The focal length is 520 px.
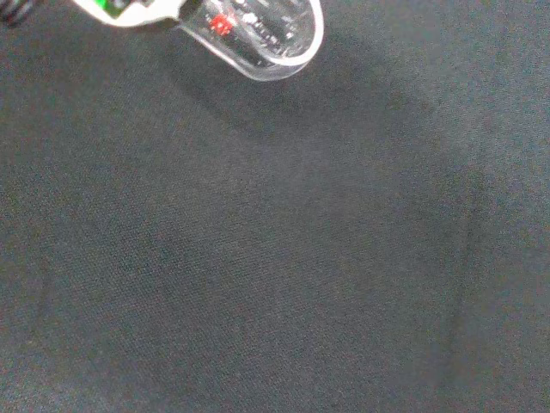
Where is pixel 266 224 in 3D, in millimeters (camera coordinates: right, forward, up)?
(-3, 170, -6)

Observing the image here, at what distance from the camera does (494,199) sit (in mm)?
198

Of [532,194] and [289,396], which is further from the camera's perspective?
[532,194]

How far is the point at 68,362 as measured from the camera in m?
0.142

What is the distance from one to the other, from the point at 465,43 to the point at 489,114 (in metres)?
0.032

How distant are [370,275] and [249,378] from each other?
0.052 meters

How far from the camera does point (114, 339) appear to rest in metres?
0.147

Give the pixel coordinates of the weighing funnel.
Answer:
(262,39)

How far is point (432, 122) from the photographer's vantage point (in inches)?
7.93

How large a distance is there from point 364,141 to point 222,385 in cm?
9.7

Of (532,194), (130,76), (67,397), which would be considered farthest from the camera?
(532,194)

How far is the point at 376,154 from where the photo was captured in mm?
190

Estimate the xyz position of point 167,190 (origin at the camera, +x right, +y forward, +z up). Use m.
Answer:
(-0.035, 0.164, 0.005)

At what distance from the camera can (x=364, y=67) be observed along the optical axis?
20.0 cm

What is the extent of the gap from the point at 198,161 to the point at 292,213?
3.5cm

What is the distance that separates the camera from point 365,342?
0.549 ft

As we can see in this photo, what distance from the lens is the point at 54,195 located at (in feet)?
0.507

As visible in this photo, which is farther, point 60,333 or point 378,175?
point 378,175
